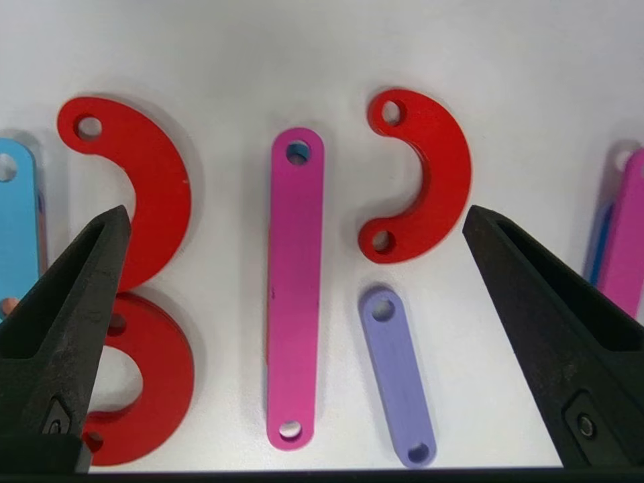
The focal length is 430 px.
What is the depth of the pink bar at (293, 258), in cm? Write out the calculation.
Physical size ≈ 13.1 cm
Endpoints: (288, 449), (298, 127)
Size in pixels = √((298 - 288)² + (449 - 127)²) = 322 px
Depth = focal length × physical size / size in pixels = 430 × 13.1 / 322 = 17.5 cm
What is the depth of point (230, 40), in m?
0.160
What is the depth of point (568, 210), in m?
0.191
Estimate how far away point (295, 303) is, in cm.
17.1
